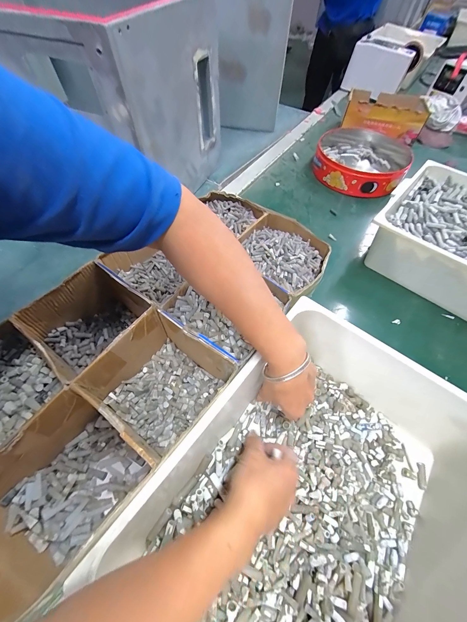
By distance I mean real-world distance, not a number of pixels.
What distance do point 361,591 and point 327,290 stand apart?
0.42 meters

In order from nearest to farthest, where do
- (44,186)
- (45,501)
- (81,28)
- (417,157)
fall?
(44,186) → (45,501) → (81,28) → (417,157)

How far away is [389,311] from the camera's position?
46.2cm

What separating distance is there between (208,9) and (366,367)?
0.68 metres

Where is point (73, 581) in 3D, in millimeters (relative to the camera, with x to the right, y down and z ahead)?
(-121, 205, 189)

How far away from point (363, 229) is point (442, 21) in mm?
1195

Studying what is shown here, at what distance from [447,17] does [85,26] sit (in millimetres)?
1432

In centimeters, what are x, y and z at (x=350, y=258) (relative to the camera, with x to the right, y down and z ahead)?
(25.1, -11.3, 53.4)

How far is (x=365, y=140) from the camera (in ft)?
2.43

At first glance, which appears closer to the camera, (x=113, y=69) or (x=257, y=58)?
(x=113, y=69)

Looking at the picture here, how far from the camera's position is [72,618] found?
0.15 m

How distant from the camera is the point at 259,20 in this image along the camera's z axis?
0.62 meters

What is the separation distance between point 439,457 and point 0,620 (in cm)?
46.1

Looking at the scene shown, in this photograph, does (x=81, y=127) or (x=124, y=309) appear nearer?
(x=81, y=127)

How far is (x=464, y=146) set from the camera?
80.6cm

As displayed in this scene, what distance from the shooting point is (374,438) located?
1.125ft

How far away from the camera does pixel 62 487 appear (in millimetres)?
291

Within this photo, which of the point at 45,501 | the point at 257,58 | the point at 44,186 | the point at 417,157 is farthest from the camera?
the point at 417,157

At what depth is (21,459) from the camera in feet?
0.83

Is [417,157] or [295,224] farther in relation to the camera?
[417,157]

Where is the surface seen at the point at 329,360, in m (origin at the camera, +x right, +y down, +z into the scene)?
(0.140, 0.073, 0.365)

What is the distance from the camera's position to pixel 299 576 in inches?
10.09

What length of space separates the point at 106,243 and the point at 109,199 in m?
0.05
